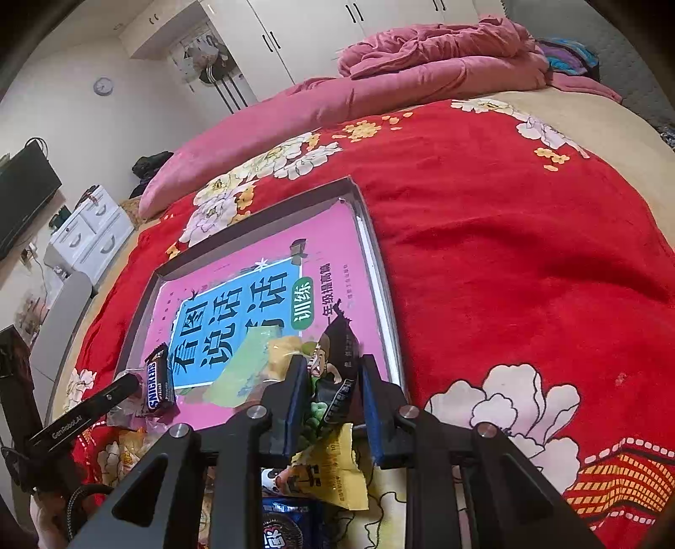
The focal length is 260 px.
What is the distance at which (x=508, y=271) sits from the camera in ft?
0.487

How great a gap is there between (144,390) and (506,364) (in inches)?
11.51

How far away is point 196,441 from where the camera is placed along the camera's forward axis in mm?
63

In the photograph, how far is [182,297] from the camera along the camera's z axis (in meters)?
0.286

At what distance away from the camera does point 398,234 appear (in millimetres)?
203

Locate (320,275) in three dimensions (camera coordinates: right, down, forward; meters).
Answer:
(-0.012, -0.017, 0.213)

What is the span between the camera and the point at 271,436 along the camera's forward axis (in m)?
0.070

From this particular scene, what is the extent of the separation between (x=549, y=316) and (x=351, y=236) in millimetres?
171

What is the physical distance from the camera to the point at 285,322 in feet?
0.652

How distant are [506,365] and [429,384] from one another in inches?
1.75

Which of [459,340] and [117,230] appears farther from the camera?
[117,230]

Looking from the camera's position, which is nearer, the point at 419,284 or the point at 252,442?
the point at 252,442

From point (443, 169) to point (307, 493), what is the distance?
27.9 centimetres

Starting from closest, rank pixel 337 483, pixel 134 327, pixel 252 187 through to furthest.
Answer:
1. pixel 337 483
2. pixel 134 327
3. pixel 252 187

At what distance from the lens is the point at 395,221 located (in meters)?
0.213

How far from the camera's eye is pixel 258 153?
20.34 inches

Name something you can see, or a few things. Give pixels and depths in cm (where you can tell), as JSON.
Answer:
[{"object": "dark brown snack packet", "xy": [338, 363], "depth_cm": 10.6}, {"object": "green packet", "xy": [241, 372]}, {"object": "blue packet", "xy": [283, 528]}, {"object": "yellow packet", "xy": [329, 473], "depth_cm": 9.0}]

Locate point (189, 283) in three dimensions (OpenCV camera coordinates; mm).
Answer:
(-186, -16, 296)
